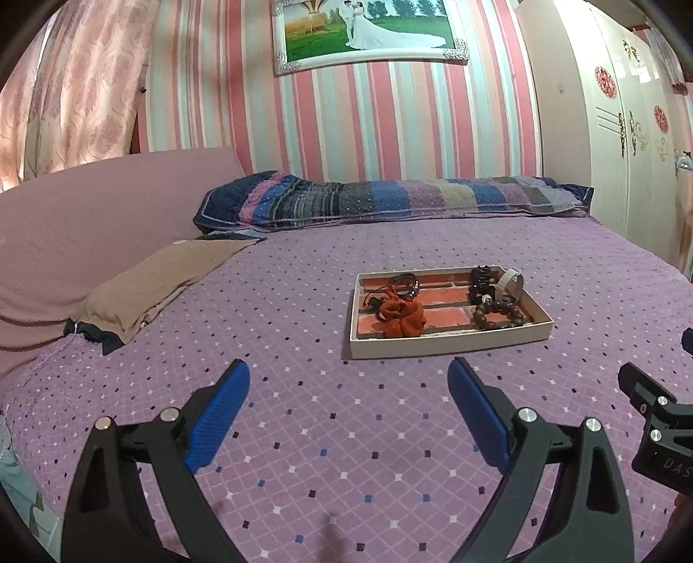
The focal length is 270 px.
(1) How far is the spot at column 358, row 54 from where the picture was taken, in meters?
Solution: I'd say 1.32 m.
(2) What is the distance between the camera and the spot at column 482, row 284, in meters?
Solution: Maybe 0.50 m.
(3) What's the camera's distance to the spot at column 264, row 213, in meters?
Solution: Around 1.27 m.
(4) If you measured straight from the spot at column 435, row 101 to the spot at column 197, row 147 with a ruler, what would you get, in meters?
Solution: Approximately 1.62 m.
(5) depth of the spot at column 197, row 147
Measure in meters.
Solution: Its depth is about 1.39 m.
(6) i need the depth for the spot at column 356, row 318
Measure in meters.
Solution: About 0.46 m.
